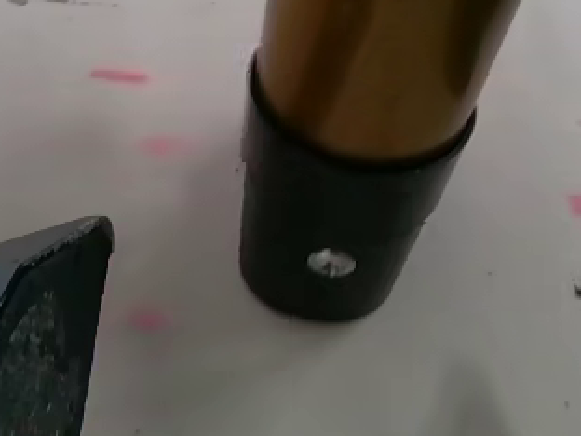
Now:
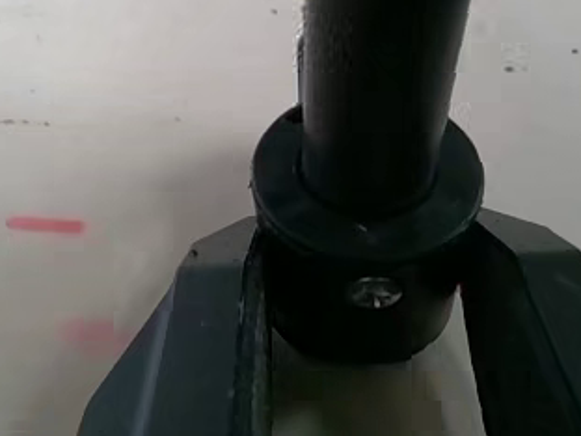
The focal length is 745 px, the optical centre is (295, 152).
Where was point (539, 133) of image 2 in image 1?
hidden
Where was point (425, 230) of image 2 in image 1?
moved
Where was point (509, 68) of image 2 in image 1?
out of view
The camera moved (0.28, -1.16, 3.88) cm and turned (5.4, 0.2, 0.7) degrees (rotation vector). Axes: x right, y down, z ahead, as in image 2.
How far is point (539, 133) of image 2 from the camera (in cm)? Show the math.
In image 1: hidden, so can't triangulate
Depth by eye ≈ 13.4 cm
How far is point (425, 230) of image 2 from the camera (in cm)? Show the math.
In image 1: it moved, so can't triangulate
Depth by eye ≈ 7.9 cm
